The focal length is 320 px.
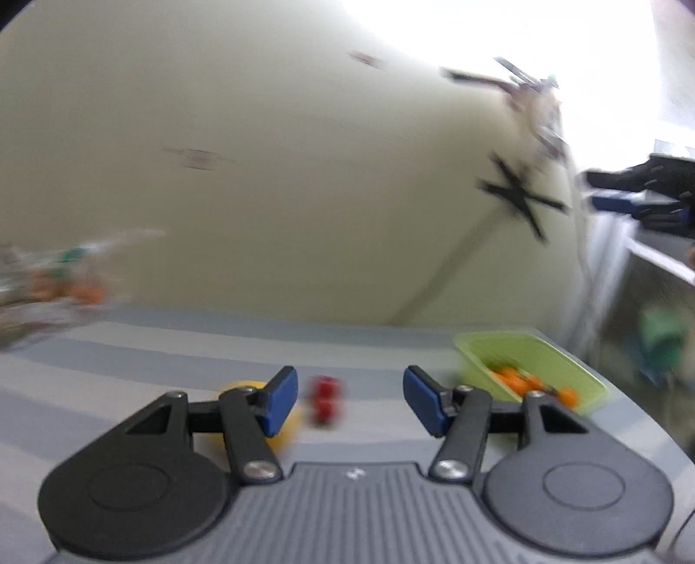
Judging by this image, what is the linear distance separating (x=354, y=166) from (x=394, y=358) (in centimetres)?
27.7

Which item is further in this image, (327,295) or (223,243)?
(327,295)

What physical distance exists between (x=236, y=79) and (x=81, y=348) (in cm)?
40.7

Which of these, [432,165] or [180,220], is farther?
[432,165]

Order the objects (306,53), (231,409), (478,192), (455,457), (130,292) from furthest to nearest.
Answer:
(478,192) > (130,292) > (306,53) > (231,409) > (455,457)

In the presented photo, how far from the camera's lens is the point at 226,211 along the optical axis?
41.8 centimetres

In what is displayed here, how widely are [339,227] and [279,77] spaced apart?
242 mm

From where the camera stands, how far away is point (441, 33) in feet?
1.254

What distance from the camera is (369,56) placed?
0.380m

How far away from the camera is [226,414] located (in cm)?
8.2

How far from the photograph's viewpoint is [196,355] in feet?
1.150

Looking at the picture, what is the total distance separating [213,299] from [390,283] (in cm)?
28.3

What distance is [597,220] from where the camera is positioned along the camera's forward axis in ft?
1.942

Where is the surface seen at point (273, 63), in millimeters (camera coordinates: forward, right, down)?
(353, -114, -322)

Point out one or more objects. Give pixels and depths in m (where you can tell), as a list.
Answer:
- green basket (560, 362): 0.405 m
- yellow fruit (287, 432)

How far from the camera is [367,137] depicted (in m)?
0.429

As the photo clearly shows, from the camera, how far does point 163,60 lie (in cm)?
30.2

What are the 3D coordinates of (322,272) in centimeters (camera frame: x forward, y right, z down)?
(49.1, -5.1, -3.4)
